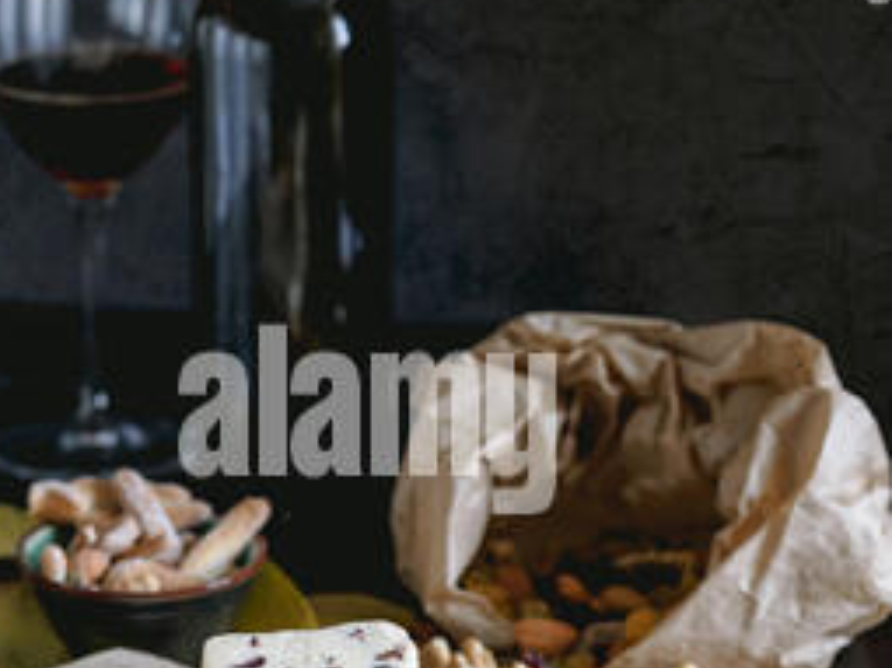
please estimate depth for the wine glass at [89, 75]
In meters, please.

Approximately 1.22 meters.

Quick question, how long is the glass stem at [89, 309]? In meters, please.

Looks like 0.09 meters.

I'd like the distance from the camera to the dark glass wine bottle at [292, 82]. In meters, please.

I'd estimate 1.20 meters.

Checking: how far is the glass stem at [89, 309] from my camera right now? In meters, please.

Depth: 1.28 meters.

